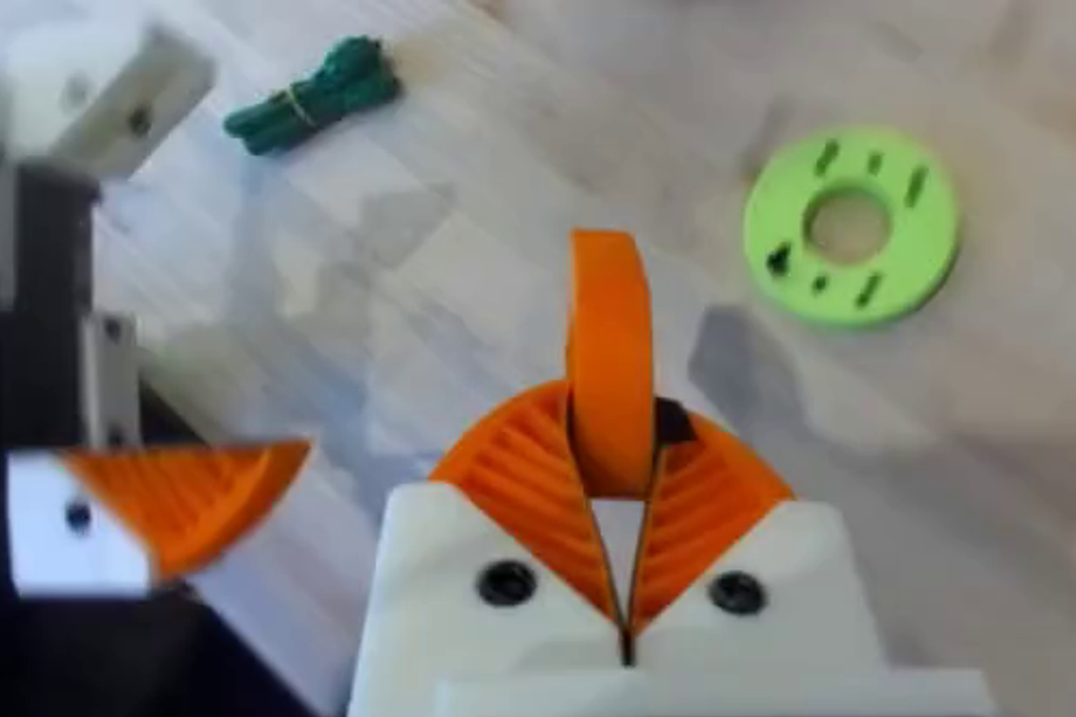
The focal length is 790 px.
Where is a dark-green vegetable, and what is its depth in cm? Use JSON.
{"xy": [310, 98], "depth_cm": 42.2}
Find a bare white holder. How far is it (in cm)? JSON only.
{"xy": [104, 98], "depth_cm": 25.8}
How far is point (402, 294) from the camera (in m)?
0.42
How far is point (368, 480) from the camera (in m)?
0.42
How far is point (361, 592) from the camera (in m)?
0.42
